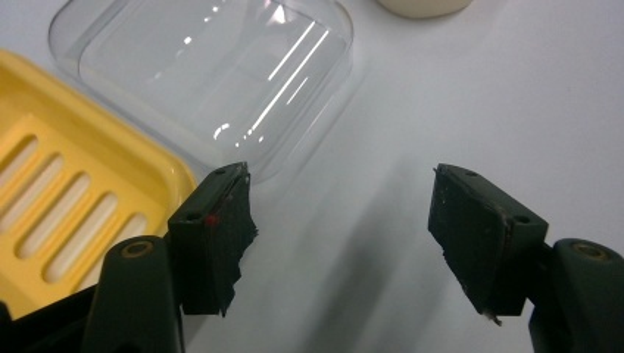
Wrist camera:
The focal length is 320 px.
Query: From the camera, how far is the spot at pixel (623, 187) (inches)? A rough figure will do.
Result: 5 in
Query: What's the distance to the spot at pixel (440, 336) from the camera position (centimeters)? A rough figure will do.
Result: 12 cm
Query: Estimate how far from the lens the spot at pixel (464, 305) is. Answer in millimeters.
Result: 123 mm
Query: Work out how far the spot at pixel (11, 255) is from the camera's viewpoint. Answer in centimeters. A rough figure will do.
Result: 14 cm
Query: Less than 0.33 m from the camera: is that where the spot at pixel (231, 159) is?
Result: yes
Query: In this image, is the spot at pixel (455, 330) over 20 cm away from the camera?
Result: no
